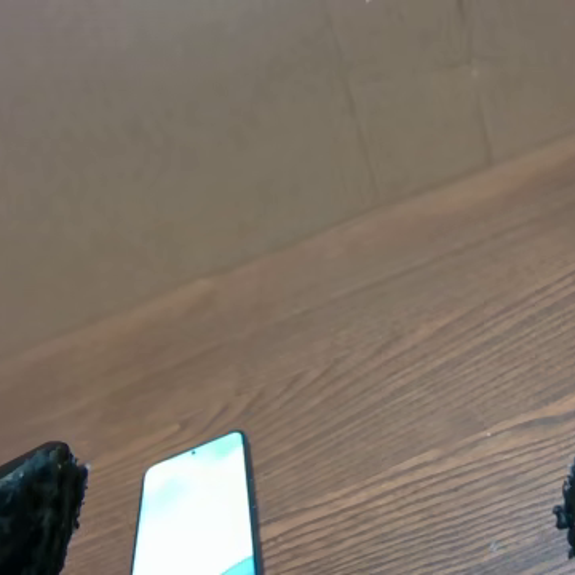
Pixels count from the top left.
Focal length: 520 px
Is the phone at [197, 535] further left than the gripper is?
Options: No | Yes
Yes
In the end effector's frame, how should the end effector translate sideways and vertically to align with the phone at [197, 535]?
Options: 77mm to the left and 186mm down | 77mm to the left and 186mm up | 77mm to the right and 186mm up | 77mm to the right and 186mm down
77mm to the left and 186mm down
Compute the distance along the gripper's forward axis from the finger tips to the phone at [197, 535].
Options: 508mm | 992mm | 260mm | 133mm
133mm
